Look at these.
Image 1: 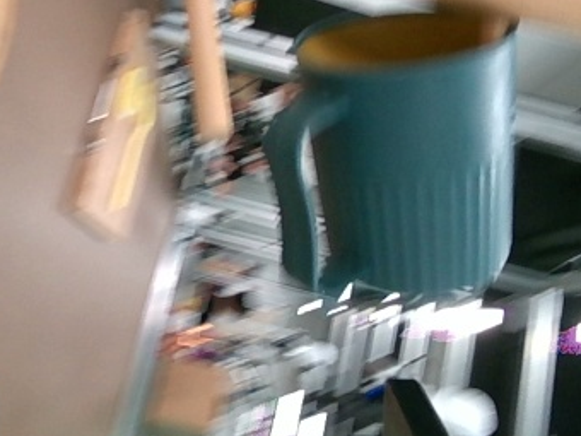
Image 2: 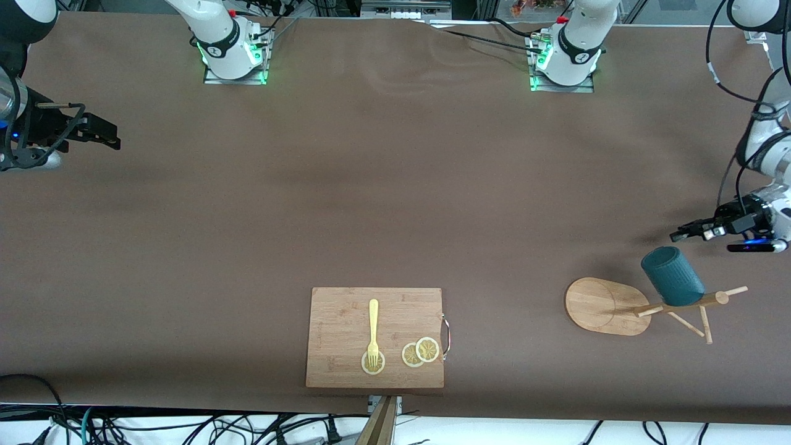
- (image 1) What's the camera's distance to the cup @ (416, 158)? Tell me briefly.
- Estimated at 21.3 cm.
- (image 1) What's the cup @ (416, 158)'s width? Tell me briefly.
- Just about 8.6 cm.
